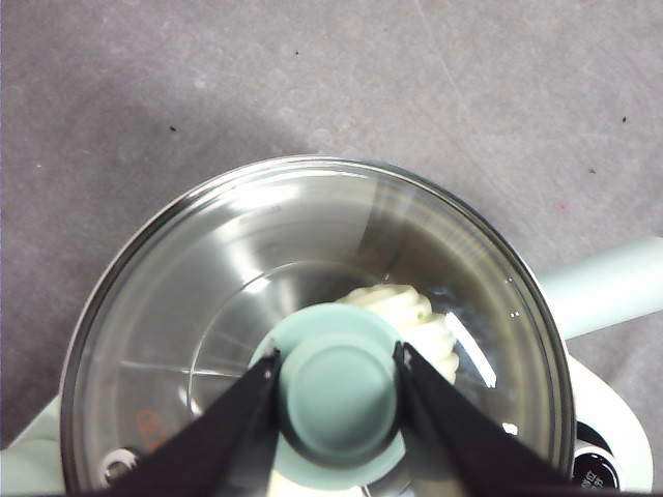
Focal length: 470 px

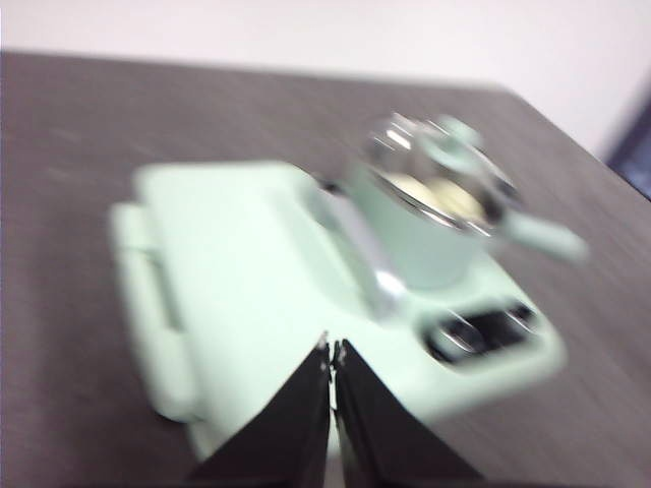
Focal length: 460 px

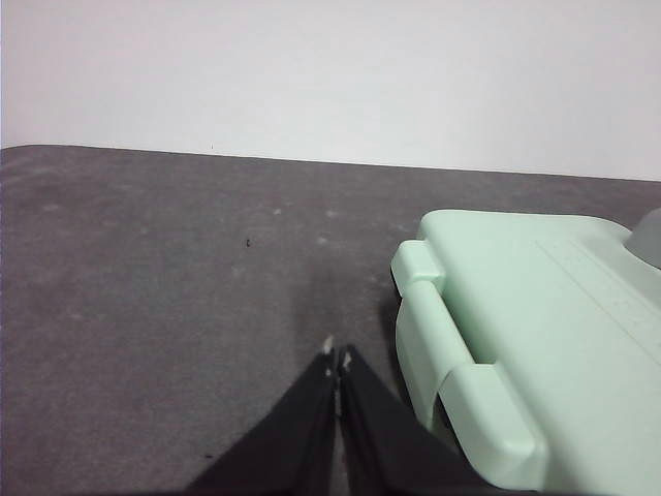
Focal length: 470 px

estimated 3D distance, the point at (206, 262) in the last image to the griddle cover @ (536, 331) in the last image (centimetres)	29.1
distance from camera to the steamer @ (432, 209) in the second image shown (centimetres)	37.9
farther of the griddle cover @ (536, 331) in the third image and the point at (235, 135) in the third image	point at (235, 135) in the third image
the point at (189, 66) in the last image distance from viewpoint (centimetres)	62.7
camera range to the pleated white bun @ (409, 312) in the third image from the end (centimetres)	17.9
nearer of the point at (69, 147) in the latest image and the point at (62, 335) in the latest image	point at (62, 335) in the latest image
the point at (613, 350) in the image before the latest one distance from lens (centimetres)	54.4
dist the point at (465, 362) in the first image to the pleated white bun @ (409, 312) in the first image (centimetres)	2.7
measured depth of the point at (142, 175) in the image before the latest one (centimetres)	52.3
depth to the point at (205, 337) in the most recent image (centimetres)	33.5
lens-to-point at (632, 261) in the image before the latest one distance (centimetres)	70.3
